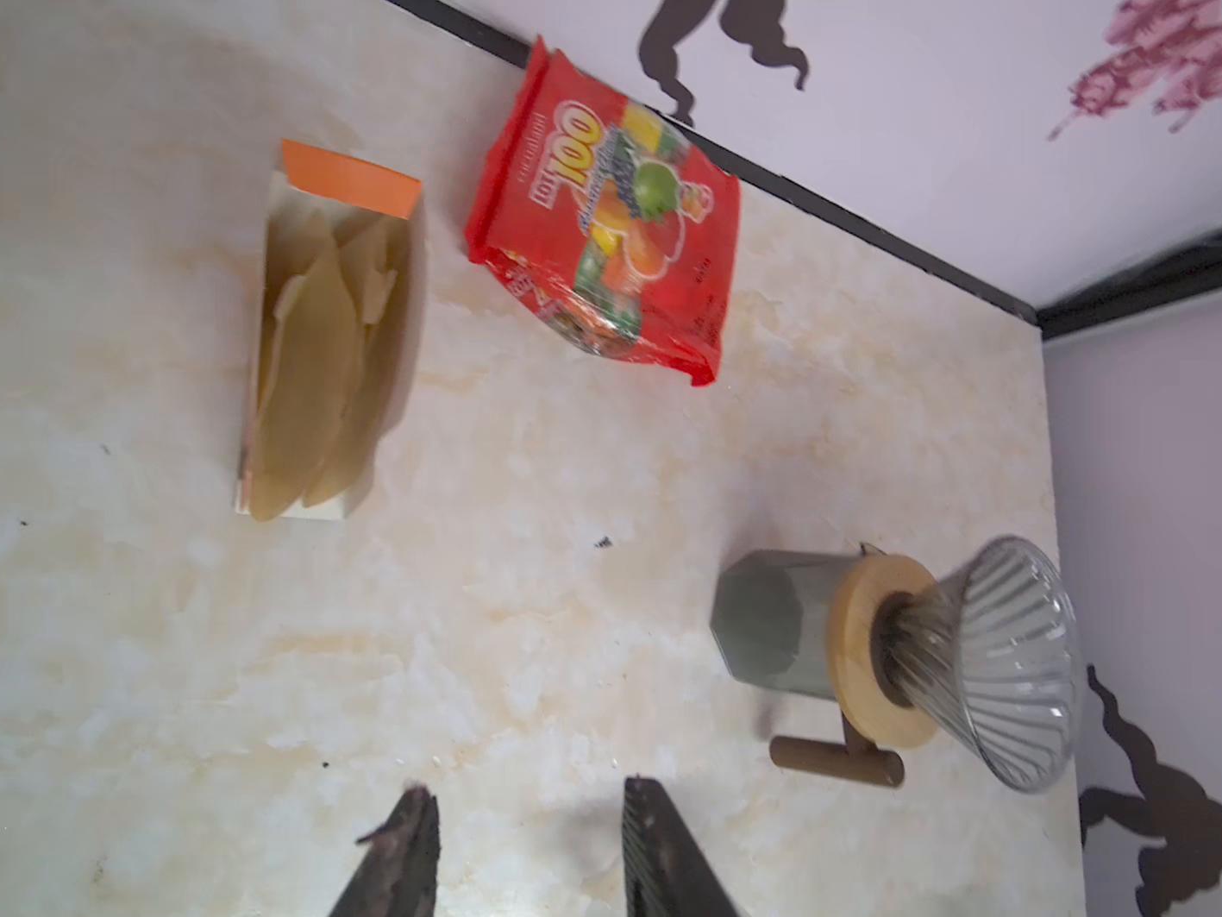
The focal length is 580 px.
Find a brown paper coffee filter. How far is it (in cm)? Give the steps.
Pixel: (319, 335)
Edges: (286, 508), (332, 244)
Apparent span = sqrt((332 - 286)^2 + (508 - 244)^2) = 268 px
Actual span: about 11.2 cm
Depth = focal length * actual span / apparent span = 580 * 11.2 / 268 = 24.2 cm
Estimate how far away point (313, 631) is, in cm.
29.4
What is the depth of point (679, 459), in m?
0.409
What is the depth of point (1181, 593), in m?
0.578
